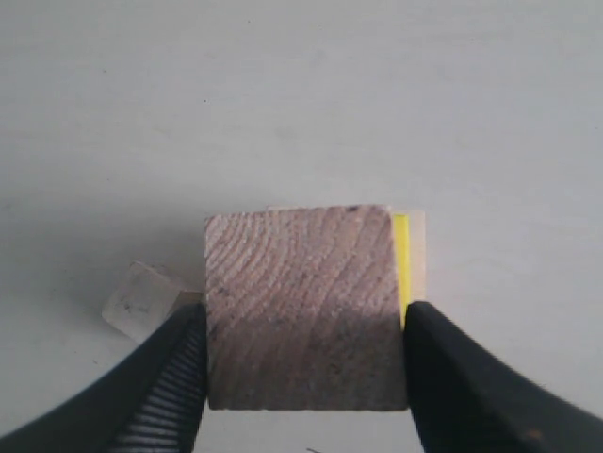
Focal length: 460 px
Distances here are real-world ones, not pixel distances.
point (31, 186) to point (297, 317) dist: 345 millimeters
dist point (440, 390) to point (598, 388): 242 millimeters
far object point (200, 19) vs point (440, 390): Point (200, 19)
